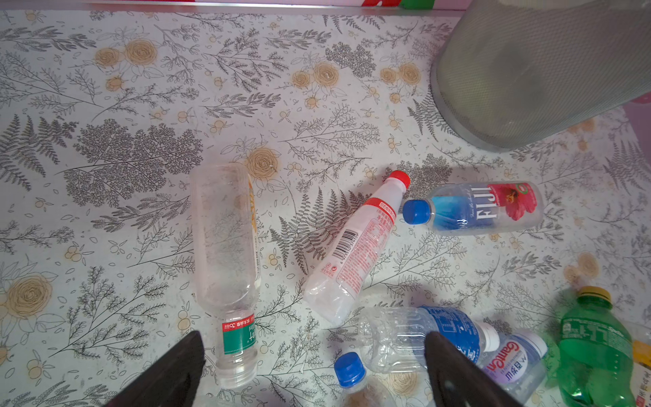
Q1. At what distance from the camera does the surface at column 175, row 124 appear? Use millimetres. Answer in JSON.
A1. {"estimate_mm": 301}

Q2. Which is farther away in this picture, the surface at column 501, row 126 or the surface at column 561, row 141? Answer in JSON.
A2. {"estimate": "surface at column 561, row 141"}

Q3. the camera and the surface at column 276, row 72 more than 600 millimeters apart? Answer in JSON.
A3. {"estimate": false}

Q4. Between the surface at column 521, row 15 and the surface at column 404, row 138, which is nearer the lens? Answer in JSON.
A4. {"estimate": "surface at column 521, row 15"}

